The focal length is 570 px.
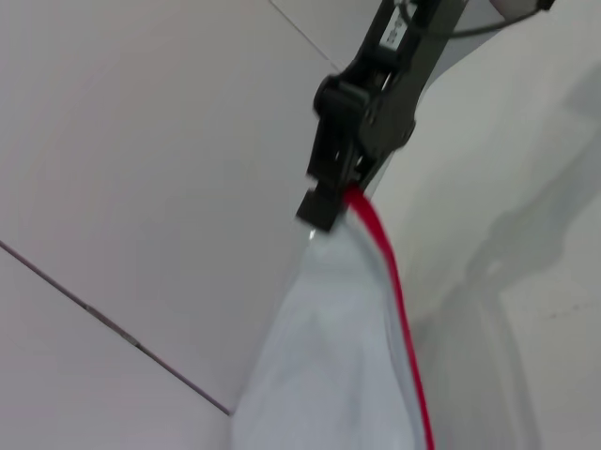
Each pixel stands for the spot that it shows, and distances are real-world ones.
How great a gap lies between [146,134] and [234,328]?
0.583ft

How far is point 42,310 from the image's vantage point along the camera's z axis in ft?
1.29

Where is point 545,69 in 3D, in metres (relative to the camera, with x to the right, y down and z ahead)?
(0.186, -0.117, 0.428)

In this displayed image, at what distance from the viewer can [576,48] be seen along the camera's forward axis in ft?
1.34

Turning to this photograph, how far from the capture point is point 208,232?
19.06 inches

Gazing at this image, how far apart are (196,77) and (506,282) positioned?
0.34 meters

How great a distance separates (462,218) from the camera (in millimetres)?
400

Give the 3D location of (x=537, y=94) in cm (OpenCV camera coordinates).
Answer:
(17.6, -9.6, 41.7)

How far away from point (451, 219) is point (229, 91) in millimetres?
252

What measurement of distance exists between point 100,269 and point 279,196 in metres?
0.18

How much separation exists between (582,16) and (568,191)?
0.18 meters

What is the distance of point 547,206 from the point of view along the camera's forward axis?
32.9cm

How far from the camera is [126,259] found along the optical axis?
0.44 metres

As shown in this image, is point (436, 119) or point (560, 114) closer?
point (560, 114)

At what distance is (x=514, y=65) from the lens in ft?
1.56

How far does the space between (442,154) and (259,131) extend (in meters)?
0.17

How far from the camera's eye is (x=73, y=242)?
1.373 feet

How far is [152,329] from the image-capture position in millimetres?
430

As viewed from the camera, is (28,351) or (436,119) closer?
(28,351)

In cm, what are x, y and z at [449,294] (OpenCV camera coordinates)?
(9.7, 4.2, 36.0)
